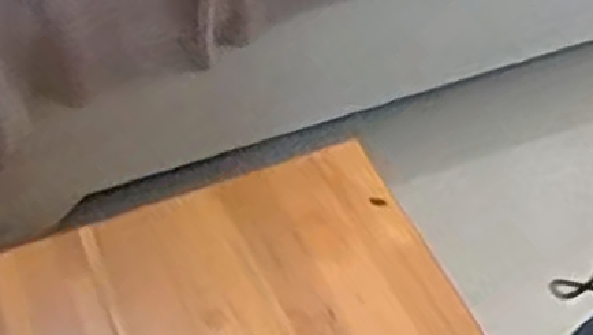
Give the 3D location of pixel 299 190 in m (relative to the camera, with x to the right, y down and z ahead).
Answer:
(0.002, 0.016, 0.649)

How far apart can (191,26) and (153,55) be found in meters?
0.06

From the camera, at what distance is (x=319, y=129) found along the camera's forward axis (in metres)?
1.38

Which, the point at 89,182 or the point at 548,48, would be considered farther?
the point at 548,48

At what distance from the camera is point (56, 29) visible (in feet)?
3.07

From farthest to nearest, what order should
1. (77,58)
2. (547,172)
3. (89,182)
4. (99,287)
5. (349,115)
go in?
(547,172) > (349,115) > (89,182) > (77,58) > (99,287)

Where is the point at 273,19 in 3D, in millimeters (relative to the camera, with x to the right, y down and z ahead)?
(-26, -170, 1072)

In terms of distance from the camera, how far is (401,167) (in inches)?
57.09

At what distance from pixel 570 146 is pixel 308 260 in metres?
1.00

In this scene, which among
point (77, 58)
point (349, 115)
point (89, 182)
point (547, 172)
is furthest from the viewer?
point (547, 172)

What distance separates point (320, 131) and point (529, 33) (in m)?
0.35

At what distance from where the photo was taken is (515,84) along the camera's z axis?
1.51 m

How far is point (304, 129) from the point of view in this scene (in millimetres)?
1361

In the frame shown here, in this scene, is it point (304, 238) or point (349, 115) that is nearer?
point (304, 238)

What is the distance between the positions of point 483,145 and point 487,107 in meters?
0.06

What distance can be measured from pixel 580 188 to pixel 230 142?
1.913 feet

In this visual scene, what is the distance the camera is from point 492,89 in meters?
1.50

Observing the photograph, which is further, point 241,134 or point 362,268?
point 241,134

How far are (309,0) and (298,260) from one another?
51.6cm

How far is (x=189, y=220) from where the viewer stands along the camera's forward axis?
2.058ft

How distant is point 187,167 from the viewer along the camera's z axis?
1311mm

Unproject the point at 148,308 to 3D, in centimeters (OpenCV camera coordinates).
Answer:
(-9.6, 9.1, 59.4)

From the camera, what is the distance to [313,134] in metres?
1.38
